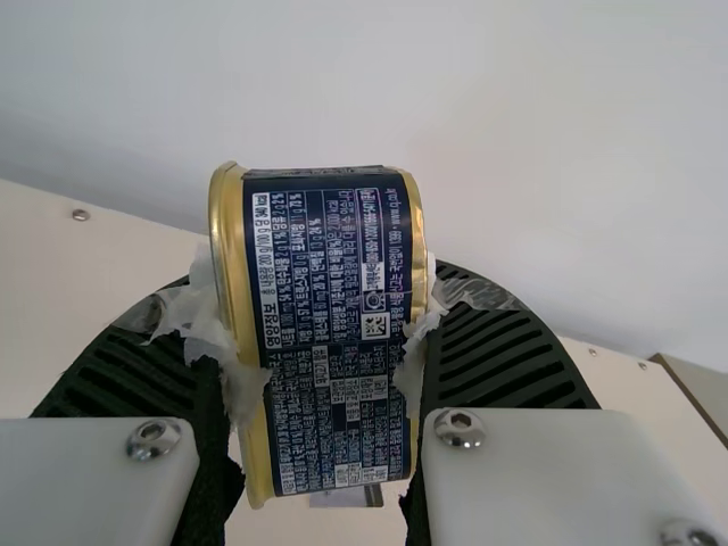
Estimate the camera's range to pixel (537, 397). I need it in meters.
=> 0.082 m
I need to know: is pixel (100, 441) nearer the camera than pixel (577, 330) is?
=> yes
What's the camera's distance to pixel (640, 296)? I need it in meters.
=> 0.683 m
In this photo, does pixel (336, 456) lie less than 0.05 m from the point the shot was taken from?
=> no
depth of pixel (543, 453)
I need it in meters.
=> 0.065 m
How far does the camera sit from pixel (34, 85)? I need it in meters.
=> 0.366 m
